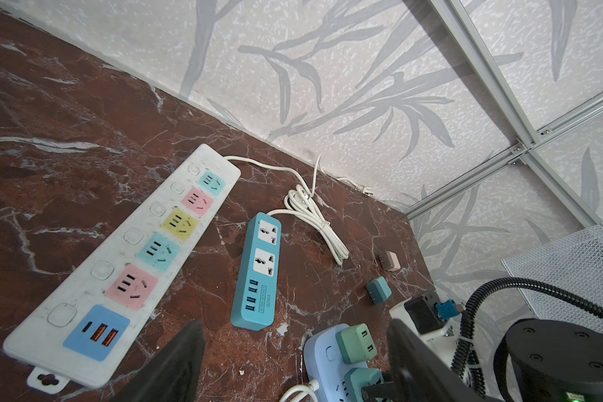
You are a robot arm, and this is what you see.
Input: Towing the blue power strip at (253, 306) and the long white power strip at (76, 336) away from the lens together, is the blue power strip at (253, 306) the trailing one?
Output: no
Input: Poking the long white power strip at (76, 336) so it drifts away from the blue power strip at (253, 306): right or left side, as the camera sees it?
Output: right
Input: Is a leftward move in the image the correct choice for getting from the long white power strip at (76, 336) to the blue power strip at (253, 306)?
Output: no
